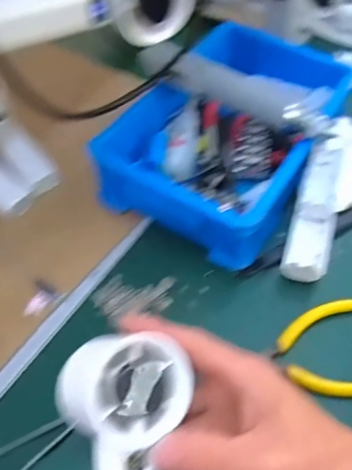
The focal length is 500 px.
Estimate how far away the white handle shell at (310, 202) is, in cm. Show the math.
Endpoints: (334, 138), (299, 282)
Real size ≈ 14.4 cm
Apparent size = √((334 − 299)² + (282 − 138)²) = 148 px
Depth = focal length × real size ÷ apparent size = 500 × 14.4 ÷ 148 = 48.6 cm
